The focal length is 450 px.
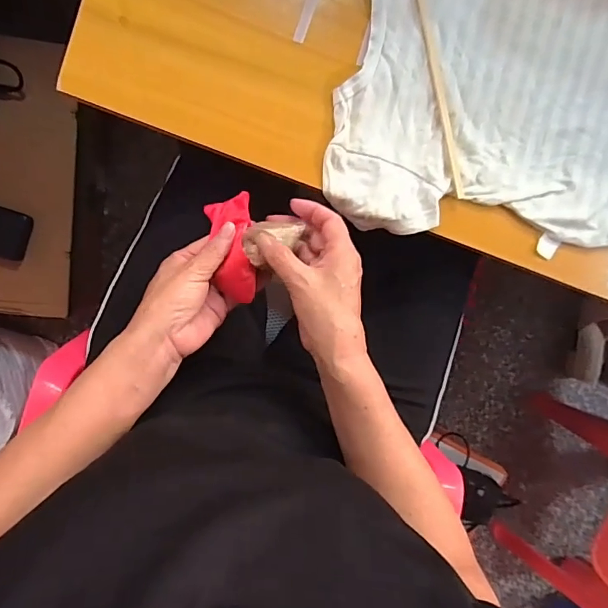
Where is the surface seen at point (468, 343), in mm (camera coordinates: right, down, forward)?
(345, 86, 1014)

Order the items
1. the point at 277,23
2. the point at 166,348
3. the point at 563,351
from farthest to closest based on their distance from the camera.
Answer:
the point at 563,351, the point at 277,23, the point at 166,348

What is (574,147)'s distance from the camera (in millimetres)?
458

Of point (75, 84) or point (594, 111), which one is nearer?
point (75, 84)

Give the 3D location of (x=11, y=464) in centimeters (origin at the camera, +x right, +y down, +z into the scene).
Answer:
(-21.7, 11.8, 30.3)

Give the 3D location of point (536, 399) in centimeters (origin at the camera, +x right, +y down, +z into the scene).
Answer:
(50.0, 21.0, 104.9)

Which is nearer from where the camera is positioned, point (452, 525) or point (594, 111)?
point (452, 525)

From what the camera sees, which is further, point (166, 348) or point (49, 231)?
point (49, 231)

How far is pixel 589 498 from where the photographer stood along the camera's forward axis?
111.0cm

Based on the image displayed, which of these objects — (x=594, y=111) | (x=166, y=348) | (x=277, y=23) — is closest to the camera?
(x=166, y=348)

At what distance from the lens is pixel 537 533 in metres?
1.083

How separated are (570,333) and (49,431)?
105.1cm

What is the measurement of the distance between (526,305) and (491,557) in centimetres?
57.5

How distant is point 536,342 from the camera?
1.047 metres

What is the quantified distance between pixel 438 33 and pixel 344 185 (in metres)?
0.160

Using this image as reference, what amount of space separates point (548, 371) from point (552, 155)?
0.733m

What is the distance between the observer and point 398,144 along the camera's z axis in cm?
42.2

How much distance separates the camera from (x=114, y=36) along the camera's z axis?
36.9cm

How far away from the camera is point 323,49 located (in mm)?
402

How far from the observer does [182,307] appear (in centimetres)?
36.1

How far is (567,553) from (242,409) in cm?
109.1

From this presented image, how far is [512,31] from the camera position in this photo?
0.436 m

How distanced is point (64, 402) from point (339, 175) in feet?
0.998
